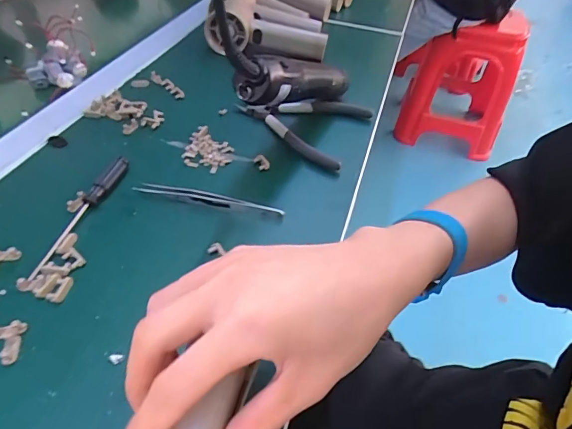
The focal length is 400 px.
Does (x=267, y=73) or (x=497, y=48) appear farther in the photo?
(x=497, y=48)

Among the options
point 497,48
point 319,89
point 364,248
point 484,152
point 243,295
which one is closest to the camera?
point 243,295

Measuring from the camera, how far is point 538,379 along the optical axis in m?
0.35

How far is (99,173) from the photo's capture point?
34.5 centimetres

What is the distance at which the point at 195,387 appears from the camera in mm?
159

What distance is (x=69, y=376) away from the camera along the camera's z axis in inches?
9.39

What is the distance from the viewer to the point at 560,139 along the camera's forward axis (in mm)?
305

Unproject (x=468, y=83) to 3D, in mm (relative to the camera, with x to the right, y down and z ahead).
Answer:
(814, -585, 1769)

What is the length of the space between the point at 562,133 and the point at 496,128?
51.30 inches

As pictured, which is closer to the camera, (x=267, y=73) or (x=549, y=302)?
(x=267, y=73)

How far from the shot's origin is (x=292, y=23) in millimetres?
543

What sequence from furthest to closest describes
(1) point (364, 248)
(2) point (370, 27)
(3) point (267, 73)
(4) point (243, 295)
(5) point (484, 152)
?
(5) point (484, 152), (2) point (370, 27), (3) point (267, 73), (1) point (364, 248), (4) point (243, 295)

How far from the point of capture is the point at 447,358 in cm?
44.6

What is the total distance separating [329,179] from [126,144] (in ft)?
0.66

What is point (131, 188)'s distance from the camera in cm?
34.4

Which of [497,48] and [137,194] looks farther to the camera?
[497,48]

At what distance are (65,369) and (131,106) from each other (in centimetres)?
28.0

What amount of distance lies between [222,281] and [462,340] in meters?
0.35

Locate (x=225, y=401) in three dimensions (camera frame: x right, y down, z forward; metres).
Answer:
(-0.028, 0.086, 0.183)

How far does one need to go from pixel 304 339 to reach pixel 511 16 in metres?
1.49

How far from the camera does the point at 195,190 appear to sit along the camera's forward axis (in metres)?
0.34

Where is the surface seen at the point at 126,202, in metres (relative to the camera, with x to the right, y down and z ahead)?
(-0.136, -0.010, 0.337)

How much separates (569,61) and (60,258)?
8.650 ft
